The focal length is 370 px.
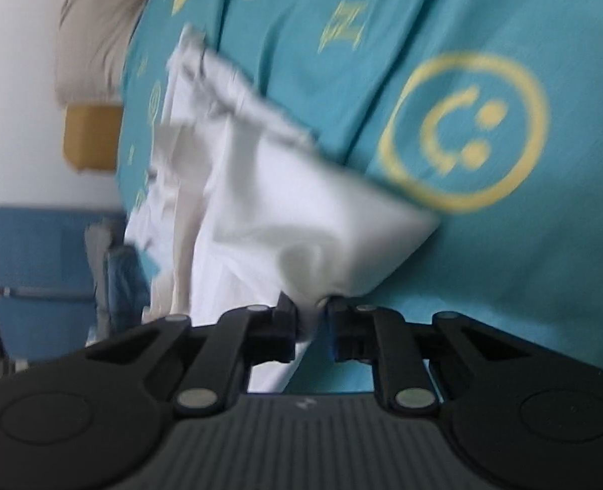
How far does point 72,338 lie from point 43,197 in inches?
24.74

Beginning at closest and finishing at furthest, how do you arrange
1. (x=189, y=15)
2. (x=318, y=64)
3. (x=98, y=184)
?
(x=318, y=64)
(x=189, y=15)
(x=98, y=184)

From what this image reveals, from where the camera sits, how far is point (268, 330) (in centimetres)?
9.9

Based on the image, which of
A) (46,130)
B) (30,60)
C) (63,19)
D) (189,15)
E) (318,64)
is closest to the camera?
(318,64)

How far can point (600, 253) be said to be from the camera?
10.2 cm

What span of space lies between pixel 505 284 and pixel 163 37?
2.282 feet

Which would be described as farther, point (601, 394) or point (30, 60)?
point (30, 60)

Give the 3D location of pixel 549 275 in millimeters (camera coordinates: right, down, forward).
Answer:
(93, 14, 119)

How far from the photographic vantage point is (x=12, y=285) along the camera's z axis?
1171 mm

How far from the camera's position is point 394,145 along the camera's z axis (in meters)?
0.17

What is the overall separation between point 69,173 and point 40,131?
0.19 metres

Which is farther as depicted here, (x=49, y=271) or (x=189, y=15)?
(x=49, y=271)

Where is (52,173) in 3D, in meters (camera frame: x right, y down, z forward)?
(-0.882, -0.227, 1.097)

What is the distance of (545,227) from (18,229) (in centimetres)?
150.7

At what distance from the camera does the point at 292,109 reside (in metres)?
0.24

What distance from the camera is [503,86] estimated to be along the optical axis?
131 mm

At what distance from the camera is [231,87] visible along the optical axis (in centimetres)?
30.7

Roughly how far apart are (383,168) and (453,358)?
0.12m

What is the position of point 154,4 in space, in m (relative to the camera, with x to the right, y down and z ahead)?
(-0.348, -0.545, 0.686)

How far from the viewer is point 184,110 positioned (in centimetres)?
35.2

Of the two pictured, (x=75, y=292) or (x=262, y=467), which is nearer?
(x=262, y=467)

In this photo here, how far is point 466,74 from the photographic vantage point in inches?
5.64

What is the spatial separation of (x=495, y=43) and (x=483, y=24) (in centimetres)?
1.1
